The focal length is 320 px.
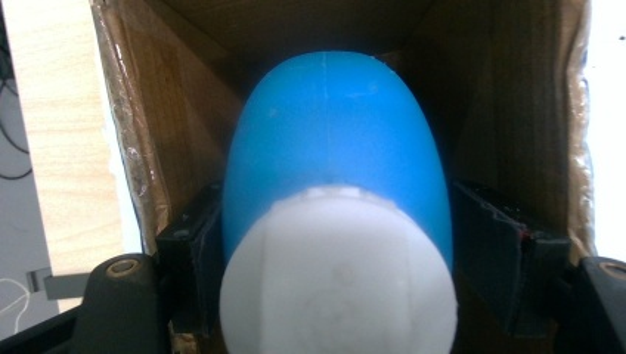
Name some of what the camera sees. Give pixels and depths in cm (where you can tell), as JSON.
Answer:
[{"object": "smooth blue bottle", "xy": [335, 140]}, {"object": "white cap", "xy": [335, 272], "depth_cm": 5.4}]

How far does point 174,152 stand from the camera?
8.6 centimetres

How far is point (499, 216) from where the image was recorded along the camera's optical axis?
70 millimetres

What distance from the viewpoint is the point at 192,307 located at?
0.218 ft

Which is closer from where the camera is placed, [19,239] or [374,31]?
[374,31]

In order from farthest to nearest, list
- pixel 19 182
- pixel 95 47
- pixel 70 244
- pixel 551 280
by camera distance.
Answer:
pixel 19 182 > pixel 70 244 > pixel 95 47 > pixel 551 280

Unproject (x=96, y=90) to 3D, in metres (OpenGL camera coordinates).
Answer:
(-0.178, 0.071, -0.260)

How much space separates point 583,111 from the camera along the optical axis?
0.065 m

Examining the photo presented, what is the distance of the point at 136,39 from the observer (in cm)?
7.6

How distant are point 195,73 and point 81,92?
0.224m

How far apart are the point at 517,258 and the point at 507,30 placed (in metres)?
0.060

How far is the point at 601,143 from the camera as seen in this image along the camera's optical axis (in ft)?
0.727

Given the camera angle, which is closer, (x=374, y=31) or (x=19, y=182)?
(x=374, y=31)

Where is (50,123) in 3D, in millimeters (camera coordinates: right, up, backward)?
(-222, 46, -268)

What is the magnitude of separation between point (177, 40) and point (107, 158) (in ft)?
0.715

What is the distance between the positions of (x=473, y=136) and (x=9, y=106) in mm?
1335

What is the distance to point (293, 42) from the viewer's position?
0.446 feet

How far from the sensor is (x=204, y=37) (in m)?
0.111
